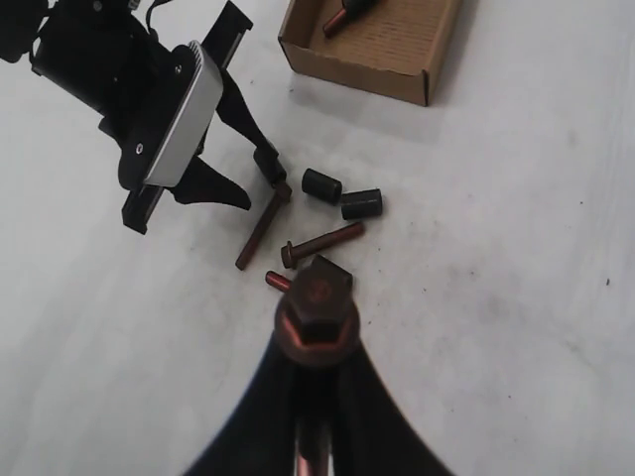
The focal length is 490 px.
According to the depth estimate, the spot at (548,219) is 0.363 meters from the camera.
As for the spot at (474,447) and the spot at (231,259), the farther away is the spot at (231,259).
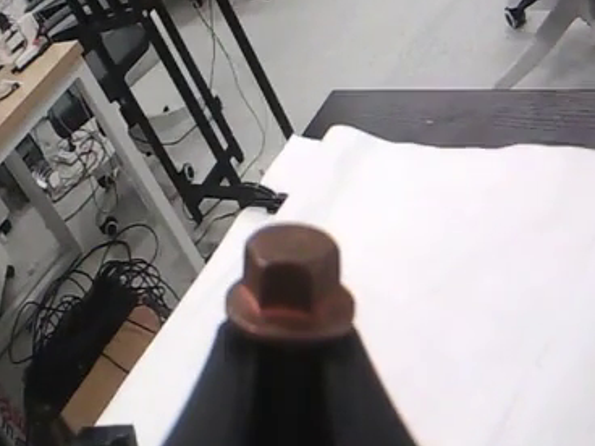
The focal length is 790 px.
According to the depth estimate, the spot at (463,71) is 2.092 meters from the camera.
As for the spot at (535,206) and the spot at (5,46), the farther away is the spot at (5,46).
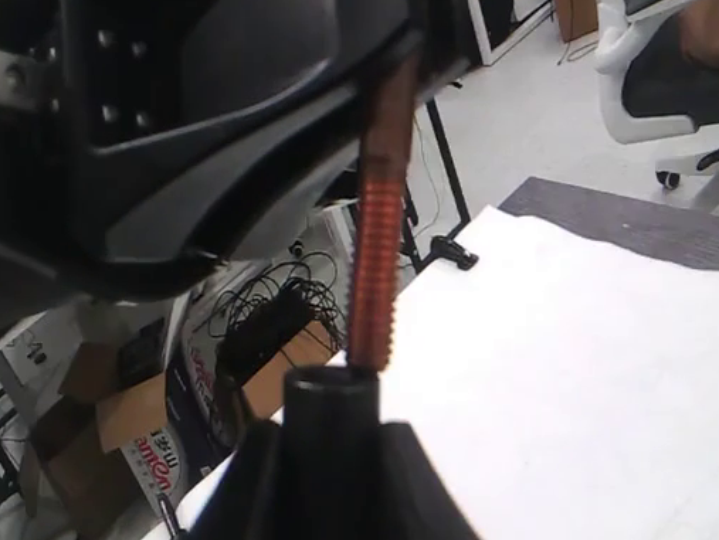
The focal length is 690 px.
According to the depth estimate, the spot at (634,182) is 2.118 meters from the camera.
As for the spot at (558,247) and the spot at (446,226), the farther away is the spot at (446,226).
